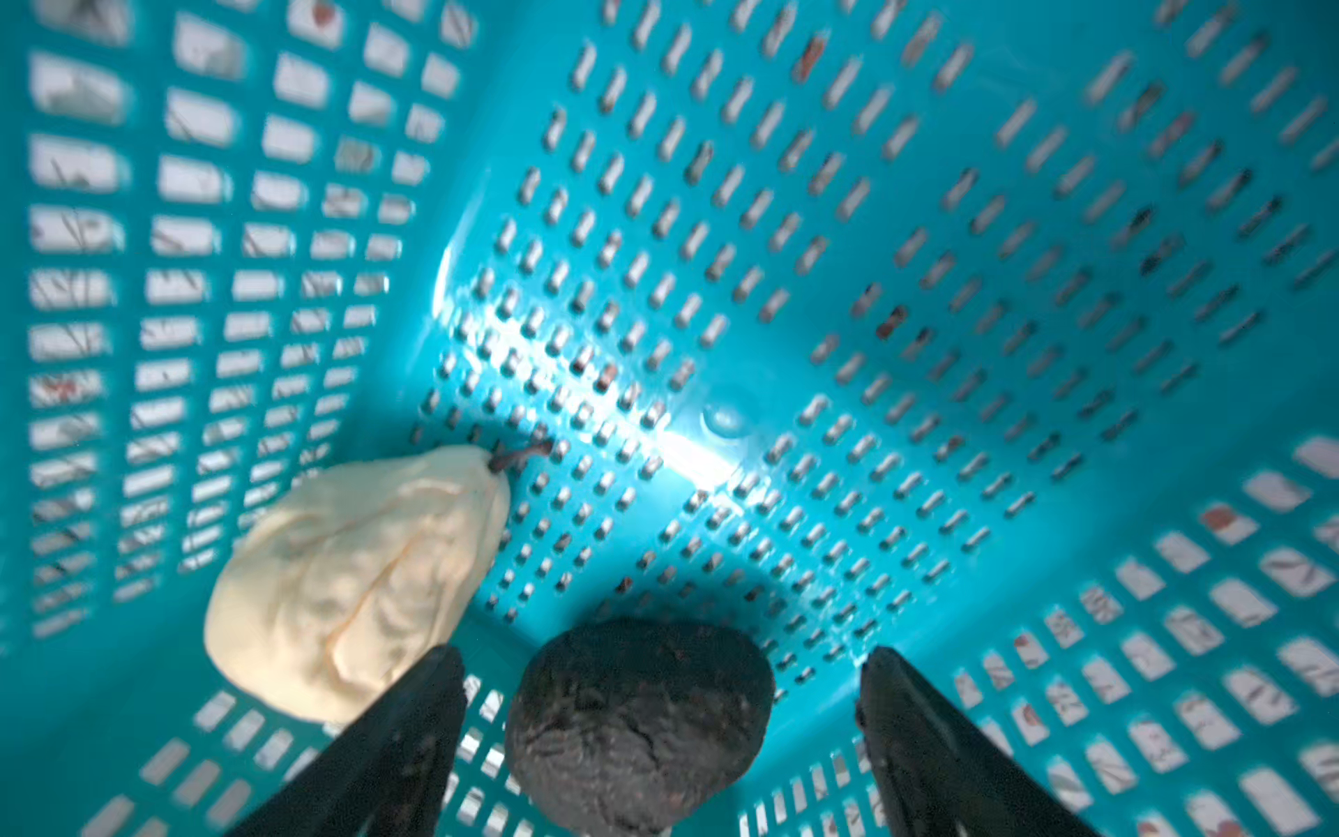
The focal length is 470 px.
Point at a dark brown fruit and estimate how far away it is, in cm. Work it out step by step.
Location: (639, 716)
Edge pixels: (507, 723), (764, 734)
Span in the image = √((764 - 507)² + (734 - 723)²) = 257 px
Actual span ≈ 8.0 cm
Depth = focal length × actual span / span in the image = 470 × 8.0 / 257 = 14.6 cm
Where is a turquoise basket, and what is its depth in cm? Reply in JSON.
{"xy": [890, 280], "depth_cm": 11.8}
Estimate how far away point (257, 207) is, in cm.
9.6
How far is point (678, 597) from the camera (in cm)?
16.7
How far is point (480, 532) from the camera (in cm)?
14.3
